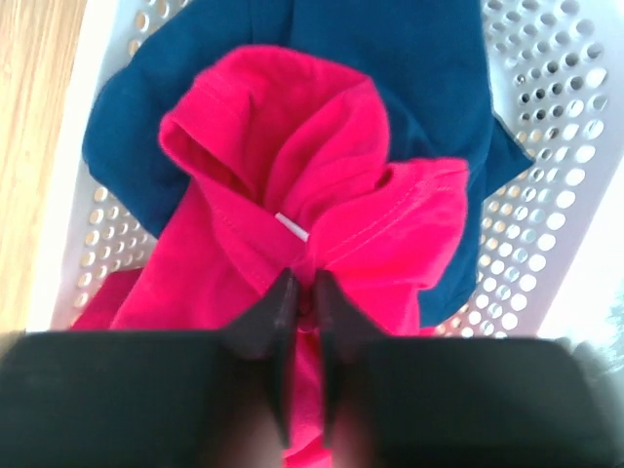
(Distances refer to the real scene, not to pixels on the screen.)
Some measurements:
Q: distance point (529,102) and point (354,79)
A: 124 mm.
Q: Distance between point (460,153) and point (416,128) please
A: 24 mm.
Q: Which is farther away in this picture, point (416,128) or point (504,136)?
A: Point (504,136).
